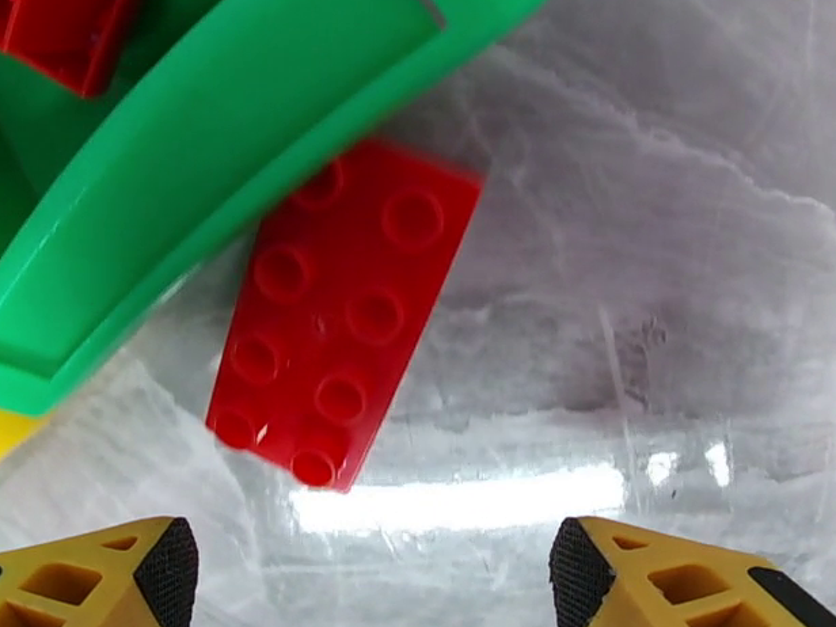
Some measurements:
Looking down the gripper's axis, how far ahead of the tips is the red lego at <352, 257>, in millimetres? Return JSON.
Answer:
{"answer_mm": 22}
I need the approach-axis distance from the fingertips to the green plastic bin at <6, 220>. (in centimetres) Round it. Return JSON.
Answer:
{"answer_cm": 4}
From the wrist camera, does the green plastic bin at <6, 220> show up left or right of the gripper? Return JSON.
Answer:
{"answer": "left"}
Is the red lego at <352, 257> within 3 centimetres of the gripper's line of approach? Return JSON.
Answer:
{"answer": false}
